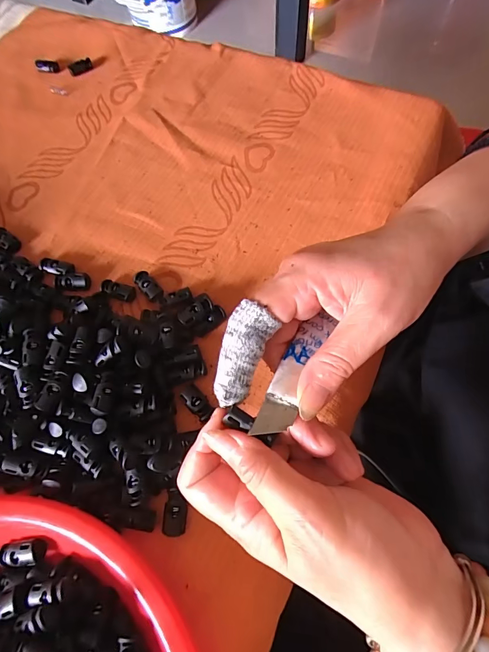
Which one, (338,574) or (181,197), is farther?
(181,197)

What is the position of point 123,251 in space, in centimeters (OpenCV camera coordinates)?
(-10.5, -6.5, 31.4)

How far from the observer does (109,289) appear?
29.0cm

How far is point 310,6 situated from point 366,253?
1544mm

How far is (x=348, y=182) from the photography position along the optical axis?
32.8 centimetres

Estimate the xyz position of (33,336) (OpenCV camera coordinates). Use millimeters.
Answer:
(-147, 7, 254)

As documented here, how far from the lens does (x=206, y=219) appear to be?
1.058ft

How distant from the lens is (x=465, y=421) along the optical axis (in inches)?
10.79

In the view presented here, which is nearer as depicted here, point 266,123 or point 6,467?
point 6,467

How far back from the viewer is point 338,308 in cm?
18.4

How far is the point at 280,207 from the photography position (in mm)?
323

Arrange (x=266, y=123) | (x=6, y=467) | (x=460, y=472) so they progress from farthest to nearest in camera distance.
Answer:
(x=266, y=123)
(x=460, y=472)
(x=6, y=467)

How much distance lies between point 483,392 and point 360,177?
0.206 meters

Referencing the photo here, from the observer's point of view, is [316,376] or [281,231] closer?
[316,376]

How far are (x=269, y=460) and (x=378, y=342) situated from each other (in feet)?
0.243

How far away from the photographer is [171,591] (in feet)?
0.685

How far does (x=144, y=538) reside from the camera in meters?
0.219

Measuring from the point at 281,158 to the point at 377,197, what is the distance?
99mm

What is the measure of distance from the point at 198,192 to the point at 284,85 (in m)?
0.165

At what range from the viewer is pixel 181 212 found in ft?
1.074

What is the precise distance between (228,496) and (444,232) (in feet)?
0.551

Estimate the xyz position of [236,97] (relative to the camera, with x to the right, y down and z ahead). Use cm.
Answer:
(-0.9, -24.1, 38.4)

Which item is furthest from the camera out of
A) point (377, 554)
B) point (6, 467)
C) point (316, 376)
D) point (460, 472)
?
point (460, 472)
